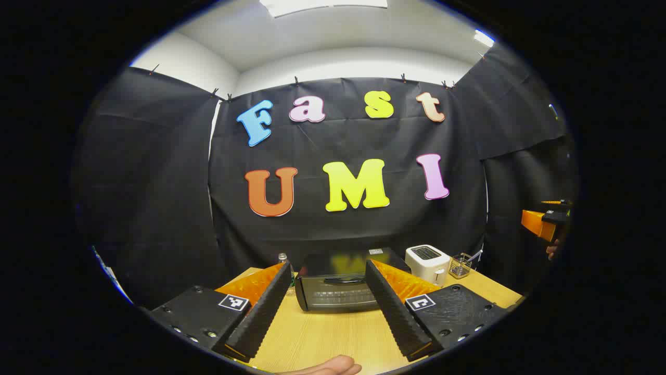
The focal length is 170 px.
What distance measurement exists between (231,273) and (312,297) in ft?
2.556

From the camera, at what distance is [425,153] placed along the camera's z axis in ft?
2.738

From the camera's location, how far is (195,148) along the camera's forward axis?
0.734 metres

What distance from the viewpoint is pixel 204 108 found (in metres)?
0.766

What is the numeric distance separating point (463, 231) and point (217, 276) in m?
1.510

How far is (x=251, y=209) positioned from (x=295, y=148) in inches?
18.96

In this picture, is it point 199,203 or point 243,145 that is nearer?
point 199,203

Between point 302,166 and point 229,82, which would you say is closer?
point 302,166

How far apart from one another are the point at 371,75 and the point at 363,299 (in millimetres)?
1531

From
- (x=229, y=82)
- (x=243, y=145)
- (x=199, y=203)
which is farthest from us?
(x=229, y=82)

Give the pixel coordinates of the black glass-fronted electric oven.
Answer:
(338,286)

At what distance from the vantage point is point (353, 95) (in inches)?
37.55

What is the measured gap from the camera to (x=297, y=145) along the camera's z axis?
940 millimetres

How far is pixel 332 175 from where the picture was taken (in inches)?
35.60

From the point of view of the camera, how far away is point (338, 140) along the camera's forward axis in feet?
3.073

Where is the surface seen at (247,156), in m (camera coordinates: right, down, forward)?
(-0.521, -0.245, 0.930)

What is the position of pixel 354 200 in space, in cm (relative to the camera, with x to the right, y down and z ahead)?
(12.9, 5.6, 88.4)

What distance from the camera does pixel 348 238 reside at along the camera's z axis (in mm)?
841
